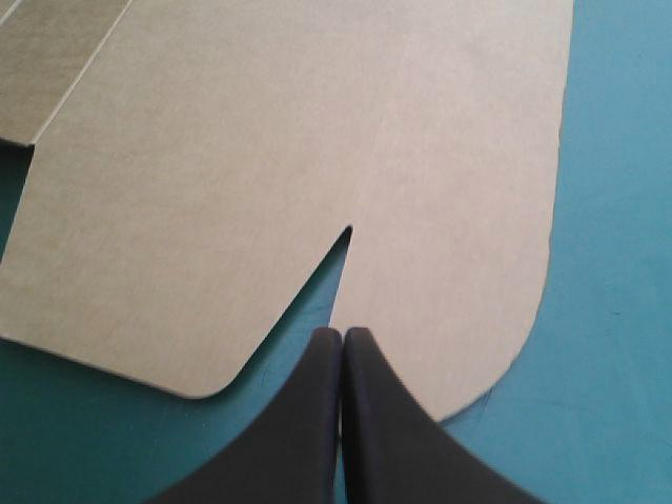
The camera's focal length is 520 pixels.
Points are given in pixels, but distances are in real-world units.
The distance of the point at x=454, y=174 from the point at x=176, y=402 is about 18.2 cm.
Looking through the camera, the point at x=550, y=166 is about 29.1 cm away.
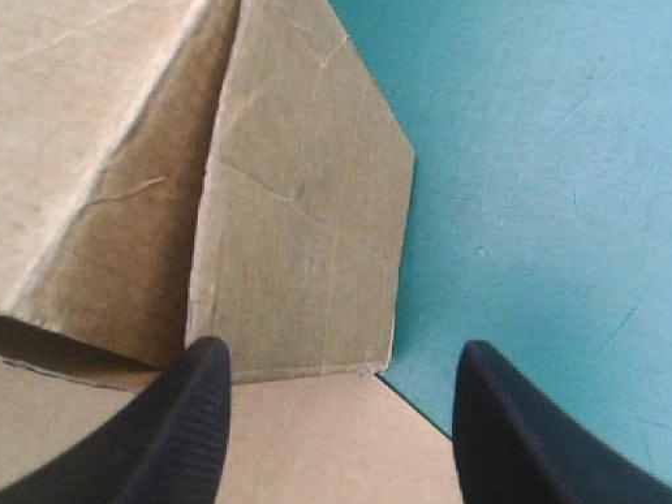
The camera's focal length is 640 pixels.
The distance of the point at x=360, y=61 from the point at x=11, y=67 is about 11.2 cm.
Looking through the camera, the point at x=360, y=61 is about 21.4 cm away.
